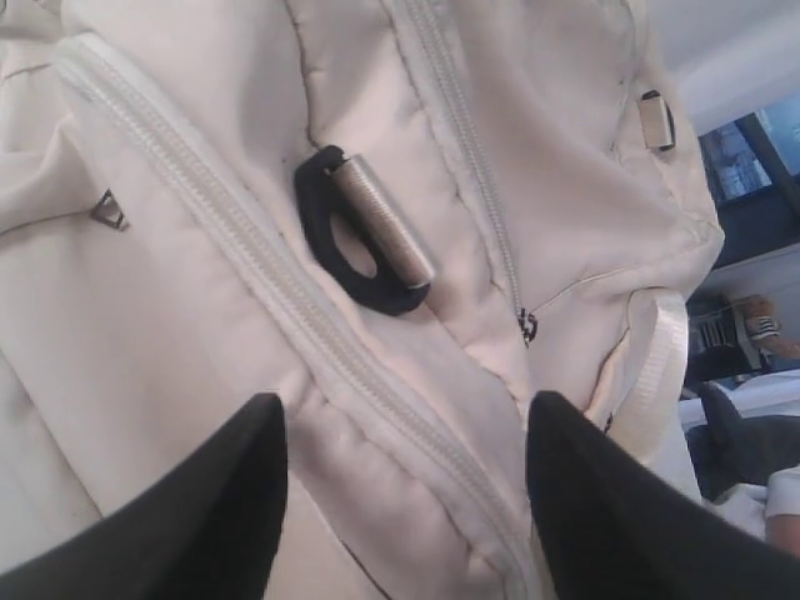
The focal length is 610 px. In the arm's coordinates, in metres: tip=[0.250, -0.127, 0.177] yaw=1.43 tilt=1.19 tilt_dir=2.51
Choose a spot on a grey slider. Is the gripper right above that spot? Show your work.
Grey slider: pixel (384, 219)
Going straight down, the gripper lands at: (25, 545)
Gap right in the image ≈ 0.007 m
Gap up in the image ≈ 0.066 m
Image right, in the arm's axes = (cos(yaw), sin(yaw)) = (cos(1.43), sin(1.43)) = (0.140, 0.990)
Image up, in the arm's axes = (-sin(yaw), cos(yaw)) = (-0.990, 0.140)
Move = gap right × image right + gap up × image up = 0.007 × (0.140, 0.990) + 0.066 × (-0.990, 0.140) = (-0.064, 0.016) m
Goal = tip + move = (0.250, -0.127) + (-0.064, 0.016) = (0.186, -0.111) m
Length of the move = √((-0.064)² + 0.016²) = 0.066 m
Lined up (within 0.02 m)? 0.066 ≥ 0.02, so no
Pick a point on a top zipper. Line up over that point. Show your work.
Top zipper: pixel (223, 206)
Going straight down, the gripper lands at: (25, 545)
Gap right in the image ≈ -0.037 m, ignoring height (the point only appears right of the landing spot because of the viewpoint)
Gap up in the image ≈ 0.046 m
Image right, in the arm's axes = (cos(yaw), sin(yaw)) = (cos(1.43), sin(1.43)) = (0.140, 0.990)
Image up, in the arm's axes = (-sin(yaw), cos(yaw)) = (-0.990, 0.140)
Move = gap right × image right + gap up × image up = -0.037 × (0.140, 0.990) + 0.046 × (-0.990, 0.140) = (-0.051, -0.030) m
Goal = tip + move = (0.250, -0.127) + (-0.051, -0.030) = (0.199, -0.157) m
Length of the move = √((-0.051)² + (-0.030)²) = 0.059 m
Lined up already (within 0.02 m)? 0.059 ≥ 0.02, so no
